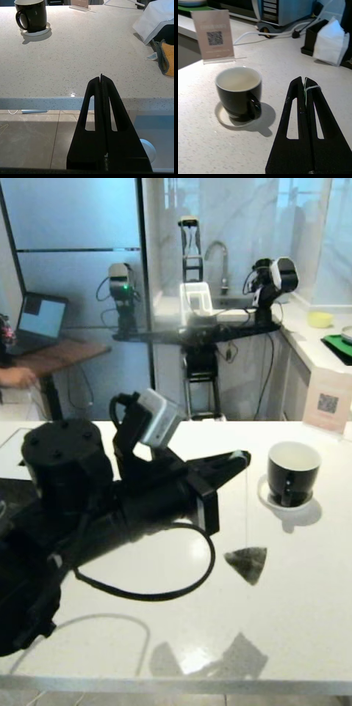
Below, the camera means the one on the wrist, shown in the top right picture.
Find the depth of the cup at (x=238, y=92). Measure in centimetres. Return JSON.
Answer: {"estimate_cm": 32.6}
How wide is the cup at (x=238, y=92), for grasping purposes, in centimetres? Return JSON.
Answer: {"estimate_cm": 8.1}
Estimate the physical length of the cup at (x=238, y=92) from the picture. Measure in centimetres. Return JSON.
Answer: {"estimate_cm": 11.6}
